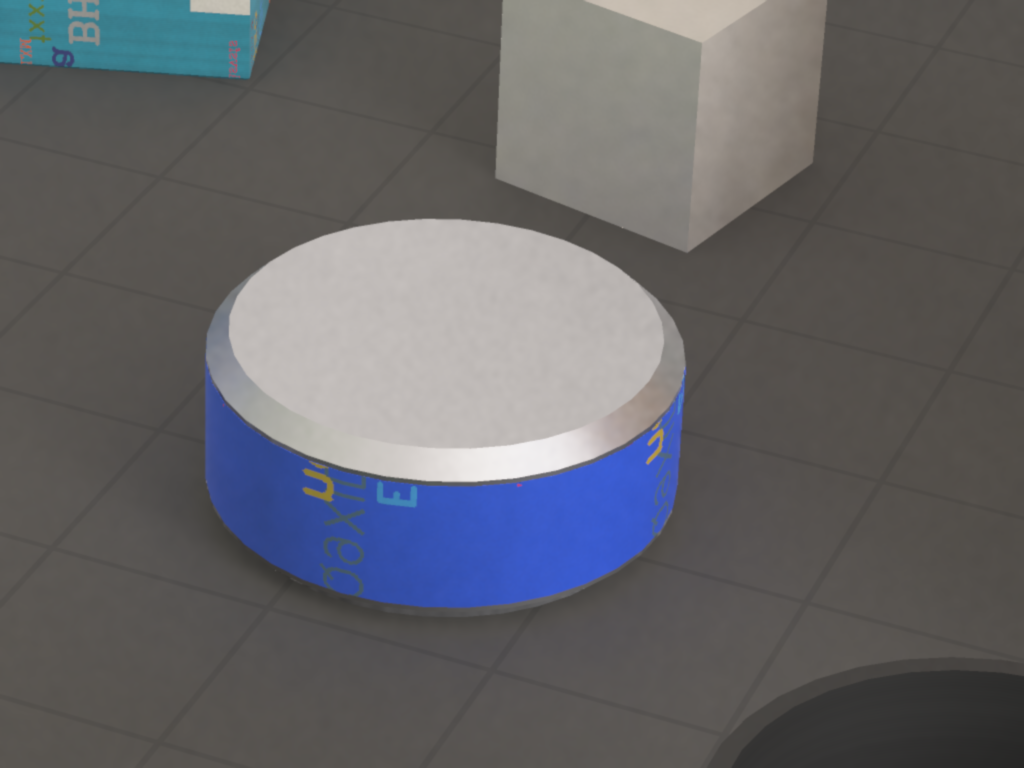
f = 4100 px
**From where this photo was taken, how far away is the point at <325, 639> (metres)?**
0.703

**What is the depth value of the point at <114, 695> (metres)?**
0.688

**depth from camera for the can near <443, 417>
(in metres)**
0.699

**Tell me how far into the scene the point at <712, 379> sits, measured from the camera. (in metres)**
0.779

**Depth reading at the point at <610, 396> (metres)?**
0.707

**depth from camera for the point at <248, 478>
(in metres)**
0.709

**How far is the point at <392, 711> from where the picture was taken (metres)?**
0.687

